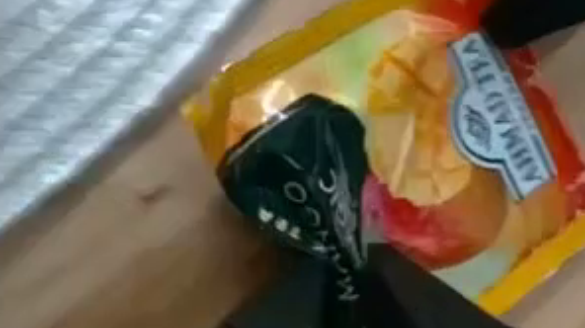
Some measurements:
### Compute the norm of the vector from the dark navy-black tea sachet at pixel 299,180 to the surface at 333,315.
approx. 0.022 m

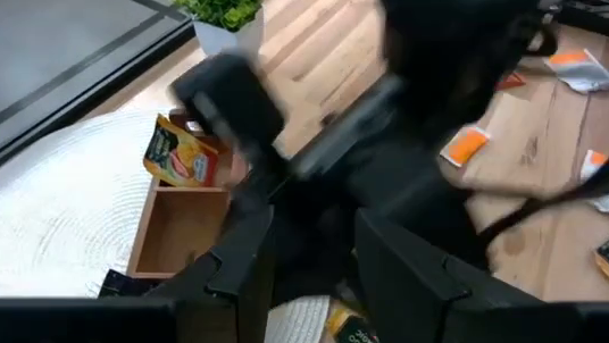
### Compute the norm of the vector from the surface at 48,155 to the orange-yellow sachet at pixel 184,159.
approx. 0.180 m

